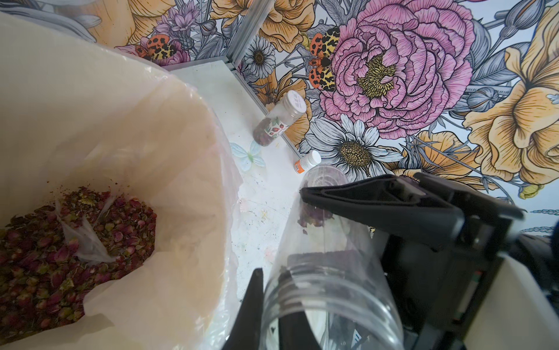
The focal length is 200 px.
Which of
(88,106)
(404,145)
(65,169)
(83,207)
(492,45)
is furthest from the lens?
(404,145)

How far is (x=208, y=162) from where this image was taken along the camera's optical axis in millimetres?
172

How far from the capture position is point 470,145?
1.629 ft

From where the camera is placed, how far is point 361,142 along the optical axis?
635mm

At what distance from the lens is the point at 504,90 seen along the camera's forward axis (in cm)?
42.2

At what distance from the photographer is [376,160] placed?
64.1 centimetres

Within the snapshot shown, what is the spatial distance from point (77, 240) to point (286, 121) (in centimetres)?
43.4

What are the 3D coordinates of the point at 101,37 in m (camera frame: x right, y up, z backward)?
(-0.313, 0.225, -0.356)

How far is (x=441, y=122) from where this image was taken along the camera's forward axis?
504 millimetres

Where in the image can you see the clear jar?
[327,242]

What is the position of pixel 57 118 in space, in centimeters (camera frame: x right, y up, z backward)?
(-19.4, 4.3, -17.6)

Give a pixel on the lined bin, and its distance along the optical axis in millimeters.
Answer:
[187,121], 194 millimeters

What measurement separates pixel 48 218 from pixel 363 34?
0.697 metres

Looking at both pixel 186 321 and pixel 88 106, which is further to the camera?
pixel 88 106

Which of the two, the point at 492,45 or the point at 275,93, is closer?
the point at 492,45

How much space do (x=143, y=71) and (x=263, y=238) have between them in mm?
397

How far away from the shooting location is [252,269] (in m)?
0.428

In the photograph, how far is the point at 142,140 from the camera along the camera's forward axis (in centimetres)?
22.2

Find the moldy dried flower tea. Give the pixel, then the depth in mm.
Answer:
(60, 242), 251 mm

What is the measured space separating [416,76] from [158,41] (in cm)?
62.5

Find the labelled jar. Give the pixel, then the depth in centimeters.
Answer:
(279, 121), 51.3 centimeters
